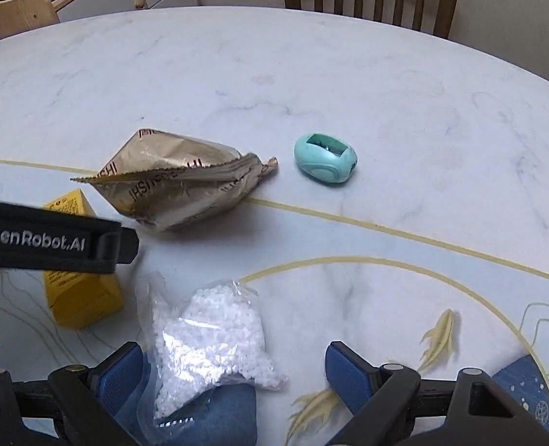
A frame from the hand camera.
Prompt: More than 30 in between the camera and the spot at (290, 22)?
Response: no

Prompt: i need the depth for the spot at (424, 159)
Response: about 238 mm

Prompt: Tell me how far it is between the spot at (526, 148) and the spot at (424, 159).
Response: about 113 mm

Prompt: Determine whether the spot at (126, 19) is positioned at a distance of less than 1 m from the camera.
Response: yes

